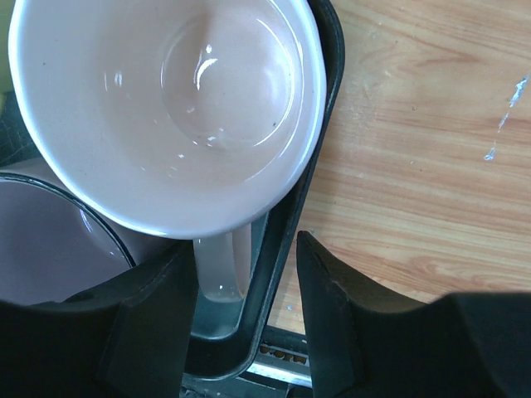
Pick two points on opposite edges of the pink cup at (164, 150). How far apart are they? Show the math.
True size ≈ 8.2 cm
Edges: (41, 150), (312, 150)
Size in pixels = 312 − 41 = 271 px
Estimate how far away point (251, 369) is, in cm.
23.9
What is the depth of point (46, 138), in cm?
9.6
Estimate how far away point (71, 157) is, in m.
0.10
